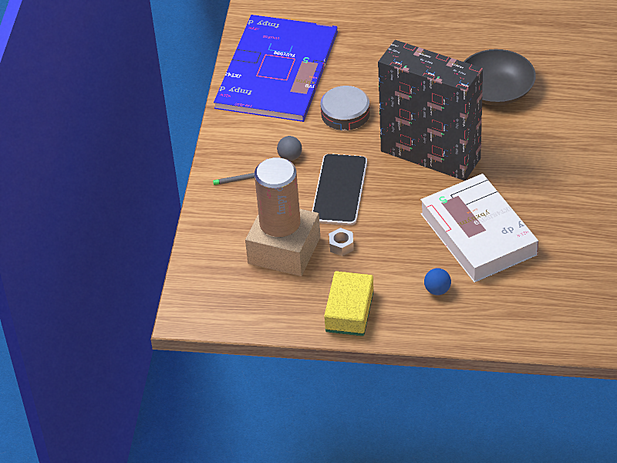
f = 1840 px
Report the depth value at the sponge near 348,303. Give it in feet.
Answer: 9.4ft
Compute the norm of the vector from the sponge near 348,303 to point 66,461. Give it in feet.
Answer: 2.3ft
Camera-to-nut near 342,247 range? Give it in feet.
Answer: 9.7ft
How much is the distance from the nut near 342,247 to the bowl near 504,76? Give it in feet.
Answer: 1.6ft
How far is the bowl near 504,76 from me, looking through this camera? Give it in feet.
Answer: 10.7ft
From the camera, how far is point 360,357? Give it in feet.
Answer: 9.4ft
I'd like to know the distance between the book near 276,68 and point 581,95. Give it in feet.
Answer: 1.8ft
